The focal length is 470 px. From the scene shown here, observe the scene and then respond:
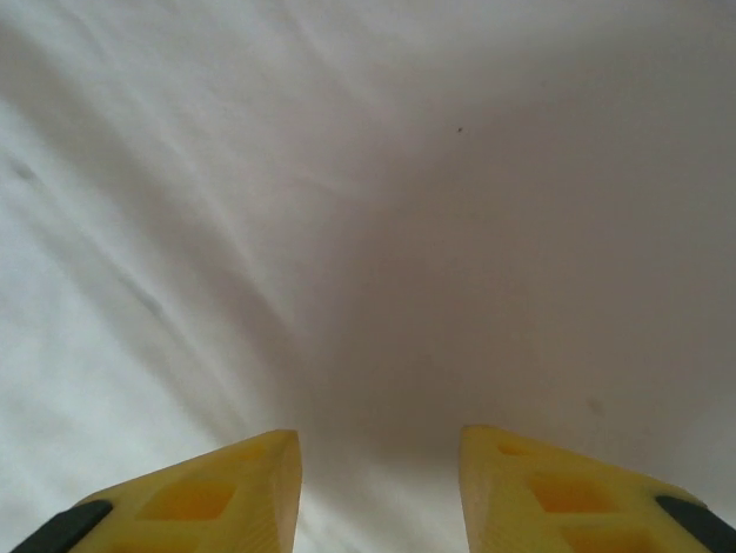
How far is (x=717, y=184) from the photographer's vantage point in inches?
3.78

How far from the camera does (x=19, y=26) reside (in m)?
0.127

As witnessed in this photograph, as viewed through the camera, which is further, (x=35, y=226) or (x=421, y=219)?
(x=35, y=226)

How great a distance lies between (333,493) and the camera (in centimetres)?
11.6

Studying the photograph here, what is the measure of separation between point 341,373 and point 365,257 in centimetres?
2.9

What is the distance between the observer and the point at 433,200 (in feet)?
0.353

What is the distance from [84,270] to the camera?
0.415 feet

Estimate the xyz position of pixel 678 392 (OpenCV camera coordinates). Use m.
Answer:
(0.067, 0.025, 0.099)

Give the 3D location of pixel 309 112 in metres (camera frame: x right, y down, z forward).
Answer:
(-0.014, -0.040, 0.113)

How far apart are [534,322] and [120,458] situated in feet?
0.380

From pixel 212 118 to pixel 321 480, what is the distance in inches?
3.77

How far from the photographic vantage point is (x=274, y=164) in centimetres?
11.5

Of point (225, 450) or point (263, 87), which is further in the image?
point (263, 87)

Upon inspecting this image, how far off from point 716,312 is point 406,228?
6.9 centimetres

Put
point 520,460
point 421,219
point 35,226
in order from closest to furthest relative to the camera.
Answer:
point 520,460 < point 421,219 < point 35,226

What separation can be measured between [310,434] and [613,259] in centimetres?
8.2

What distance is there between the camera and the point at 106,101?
123mm

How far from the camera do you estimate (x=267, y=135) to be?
0.115 meters

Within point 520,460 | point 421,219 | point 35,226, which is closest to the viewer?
point 520,460

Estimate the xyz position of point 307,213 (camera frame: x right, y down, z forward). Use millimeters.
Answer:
(-15, -15, 114)

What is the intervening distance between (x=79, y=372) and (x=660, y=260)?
0.489 feet

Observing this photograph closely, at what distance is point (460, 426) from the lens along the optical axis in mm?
109
